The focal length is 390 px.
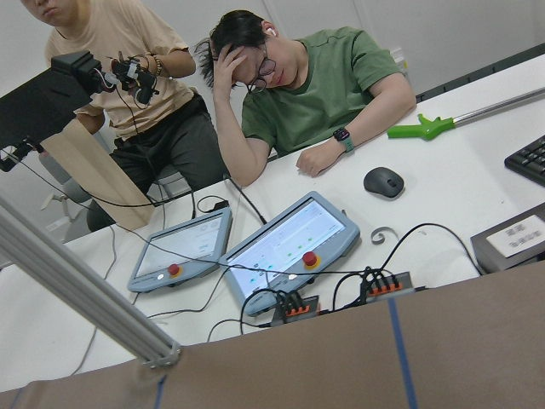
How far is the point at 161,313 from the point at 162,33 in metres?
1.00

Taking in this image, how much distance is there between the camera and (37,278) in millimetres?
542

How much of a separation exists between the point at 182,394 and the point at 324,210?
18.85 inches

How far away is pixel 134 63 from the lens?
1137 mm

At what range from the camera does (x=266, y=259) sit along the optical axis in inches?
34.44

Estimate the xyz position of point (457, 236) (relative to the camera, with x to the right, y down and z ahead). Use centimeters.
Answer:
(33.8, 6.1, 72.2)

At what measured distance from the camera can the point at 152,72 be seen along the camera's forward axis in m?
1.31

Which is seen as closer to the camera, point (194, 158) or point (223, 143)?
point (223, 143)

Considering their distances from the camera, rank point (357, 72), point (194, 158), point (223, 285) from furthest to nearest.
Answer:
point (194, 158) → point (357, 72) → point (223, 285)

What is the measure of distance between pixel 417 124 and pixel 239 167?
50.9cm

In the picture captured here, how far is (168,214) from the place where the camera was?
4.280ft

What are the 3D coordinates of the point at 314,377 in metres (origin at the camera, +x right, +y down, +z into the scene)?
(0.056, 0.238, 0.537)

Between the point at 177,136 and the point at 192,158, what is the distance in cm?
13.4

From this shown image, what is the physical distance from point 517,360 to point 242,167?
2.851ft

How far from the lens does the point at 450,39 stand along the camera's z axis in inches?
84.62

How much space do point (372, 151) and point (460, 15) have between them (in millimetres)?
1524

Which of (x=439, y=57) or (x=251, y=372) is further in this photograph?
(x=439, y=57)

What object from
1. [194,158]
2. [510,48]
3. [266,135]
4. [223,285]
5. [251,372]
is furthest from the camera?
[510,48]

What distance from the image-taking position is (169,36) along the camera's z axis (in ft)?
4.68

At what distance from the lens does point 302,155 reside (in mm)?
1080

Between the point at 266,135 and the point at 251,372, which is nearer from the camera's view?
the point at 251,372

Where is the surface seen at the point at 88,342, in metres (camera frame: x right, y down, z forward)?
(-0.479, 0.359, 1.015)

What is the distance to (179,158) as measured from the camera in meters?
1.53
